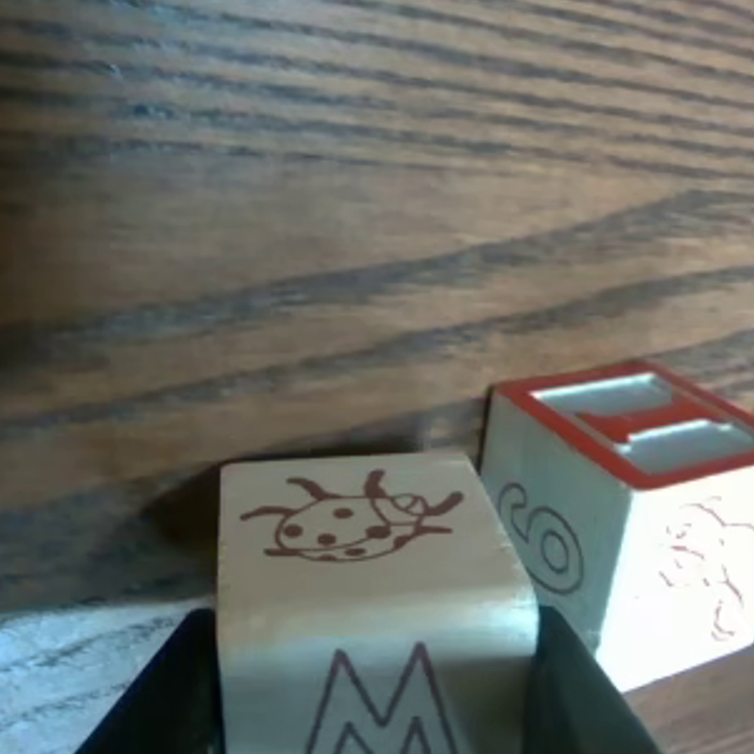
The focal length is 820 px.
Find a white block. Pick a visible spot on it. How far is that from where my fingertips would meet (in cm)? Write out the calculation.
Where the fingertips would meet: at (346, 655), depth ≈ 9.5 cm
White block: at (377, 592), depth ≈ 7.8 cm
Ahead = object depth − fingertip depth = 7.8 − 9.5 = -1.7 cm
Right of the fingertips ≈ 0.3 cm
Down from the fingertips ≈ -1.2 cm
Total distance = √(ahead² + right² + down²) = √((-1.7)² + 0.3² + (-1.2)²) = 2.1 cm
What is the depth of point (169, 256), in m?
0.087
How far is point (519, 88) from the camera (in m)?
0.097
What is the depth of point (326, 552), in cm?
8.4
